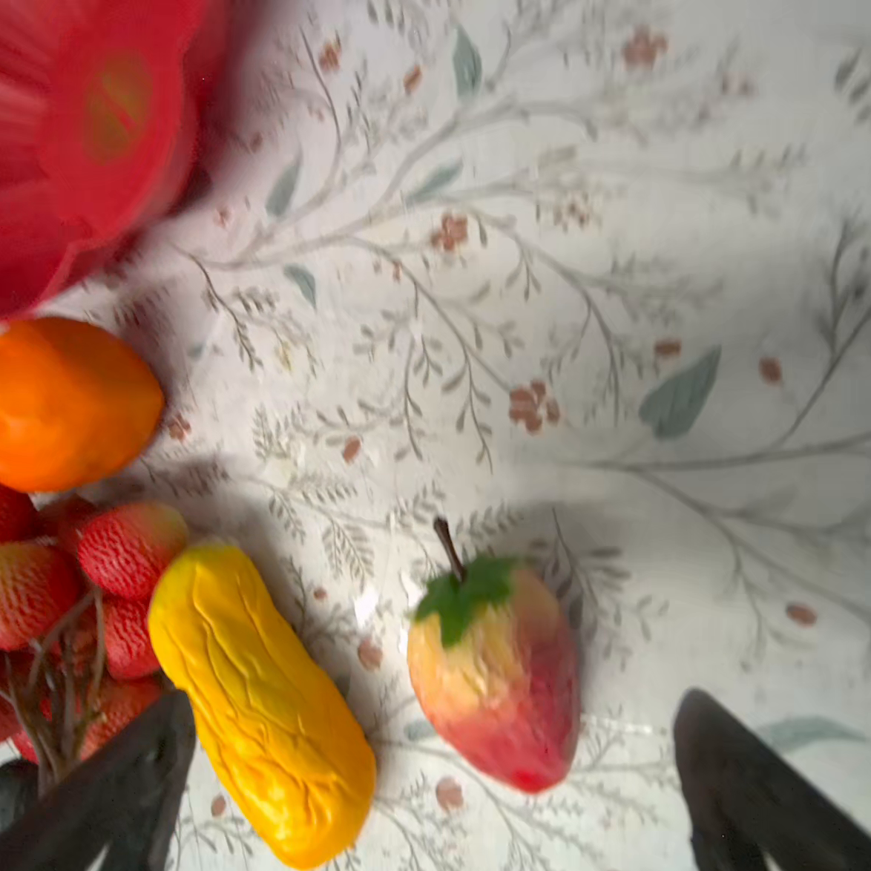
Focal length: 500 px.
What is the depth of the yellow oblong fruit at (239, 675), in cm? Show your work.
Actual size ≈ 11.6 cm
Edges: (168, 569), (351, 843)
Size in the image = √((351 − 168)² + (843 − 569)²) = 329 px
Depth = focal length × actual size / size in the image = 500 × 11.6 / 329 = 17.6 cm
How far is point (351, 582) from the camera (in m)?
0.21
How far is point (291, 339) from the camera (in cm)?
23.2
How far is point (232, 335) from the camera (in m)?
0.24
